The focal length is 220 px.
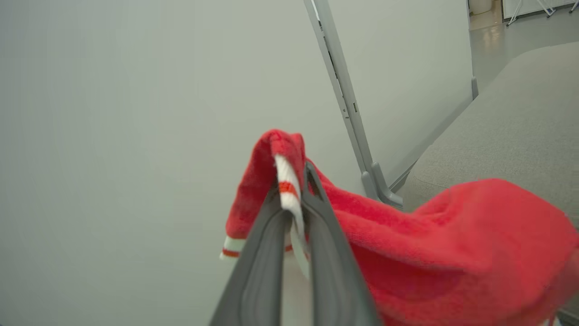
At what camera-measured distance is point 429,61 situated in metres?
0.954

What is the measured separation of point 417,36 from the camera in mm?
881

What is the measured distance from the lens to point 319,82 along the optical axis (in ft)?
2.238

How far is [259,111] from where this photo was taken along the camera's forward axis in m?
0.589

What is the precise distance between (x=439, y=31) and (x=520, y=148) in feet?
2.438

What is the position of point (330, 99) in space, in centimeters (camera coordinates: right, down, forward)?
(13.2, -18.3, 71.4)

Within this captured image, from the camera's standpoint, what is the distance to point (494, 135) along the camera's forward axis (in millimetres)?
542

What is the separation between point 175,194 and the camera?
508mm

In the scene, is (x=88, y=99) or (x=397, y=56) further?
(x=397, y=56)

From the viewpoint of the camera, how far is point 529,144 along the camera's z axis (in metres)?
0.469

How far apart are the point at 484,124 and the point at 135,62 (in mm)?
866

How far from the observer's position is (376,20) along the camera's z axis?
2.479 feet

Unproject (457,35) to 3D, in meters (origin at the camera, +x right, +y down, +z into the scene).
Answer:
(0.814, -0.583, 1.036)

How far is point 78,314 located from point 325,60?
882mm

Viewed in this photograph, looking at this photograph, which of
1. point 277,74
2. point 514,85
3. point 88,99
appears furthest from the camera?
point 514,85

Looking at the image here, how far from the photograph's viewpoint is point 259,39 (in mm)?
551

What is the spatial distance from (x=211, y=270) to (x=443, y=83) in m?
1.242

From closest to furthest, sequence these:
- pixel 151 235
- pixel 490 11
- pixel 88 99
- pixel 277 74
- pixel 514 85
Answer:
pixel 88 99, pixel 151 235, pixel 277 74, pixel 514 85, pixel 490 11

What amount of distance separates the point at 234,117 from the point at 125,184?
0.276m

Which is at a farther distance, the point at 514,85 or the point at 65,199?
the point at 514,85

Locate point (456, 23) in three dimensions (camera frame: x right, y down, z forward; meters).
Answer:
(0.799, -0.633, 1.017)

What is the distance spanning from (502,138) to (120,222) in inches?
35.58

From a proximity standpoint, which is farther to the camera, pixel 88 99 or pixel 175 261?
pixel 175 261
